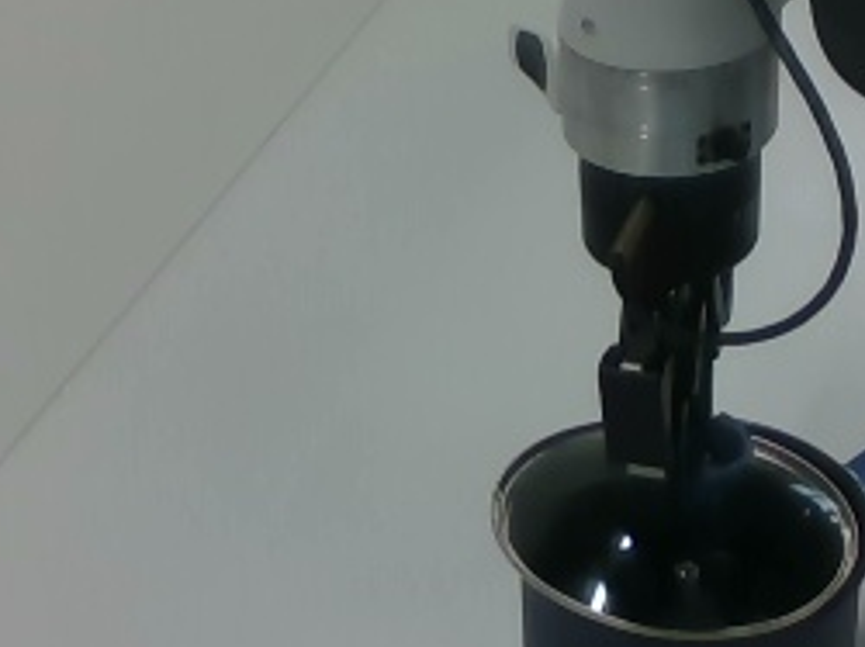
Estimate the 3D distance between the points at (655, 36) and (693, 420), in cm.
24.5
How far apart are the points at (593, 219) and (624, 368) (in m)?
0.062
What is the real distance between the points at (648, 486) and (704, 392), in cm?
7.5
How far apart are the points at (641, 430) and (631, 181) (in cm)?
10.2
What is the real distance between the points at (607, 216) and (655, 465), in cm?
10.8
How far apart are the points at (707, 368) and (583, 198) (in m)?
0.134
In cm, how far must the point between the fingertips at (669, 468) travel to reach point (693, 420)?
3.2
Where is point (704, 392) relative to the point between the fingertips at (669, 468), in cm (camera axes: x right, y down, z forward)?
1.7, -3.5, 0.8
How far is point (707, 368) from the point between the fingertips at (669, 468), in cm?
4.9
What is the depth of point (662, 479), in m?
0.913
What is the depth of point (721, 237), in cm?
84.7
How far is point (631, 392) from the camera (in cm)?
85.4
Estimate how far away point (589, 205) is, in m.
0.857
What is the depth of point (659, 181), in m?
0.860
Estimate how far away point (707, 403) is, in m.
0.969
